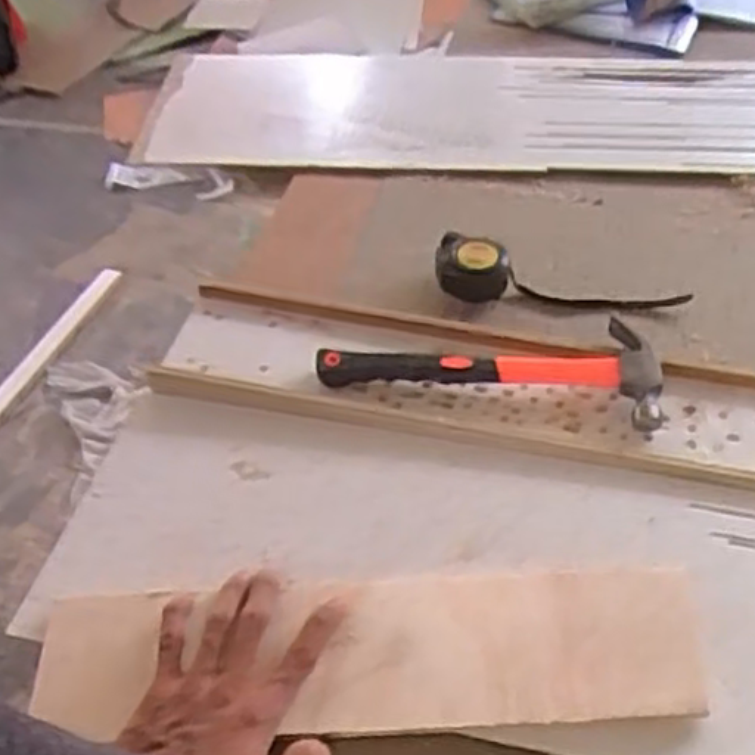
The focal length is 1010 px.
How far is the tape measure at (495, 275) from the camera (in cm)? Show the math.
Edge pixels: (440, 239), (690, 301)
Actual span across the view ≈ 22.3 cm
Apparent span = sqrt((690 - 440)^2 + (301 - 239)^2) = 258 px
Distance = focal length * actual span / apparent span = 1010 * 22.3 / 258 = 87.3 cm
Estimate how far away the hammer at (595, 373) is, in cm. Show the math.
Edge pixels: (317, 350), (659, 400)
Actual span across the view ≈ 27.5 cm
Apparent span = sqrt((659 - 317)^2 + (400 - 350)^2) = 346 px
Distance = focal length * actual span / apparent span = 1010 * 27.5 / 346 = 80.3 cm
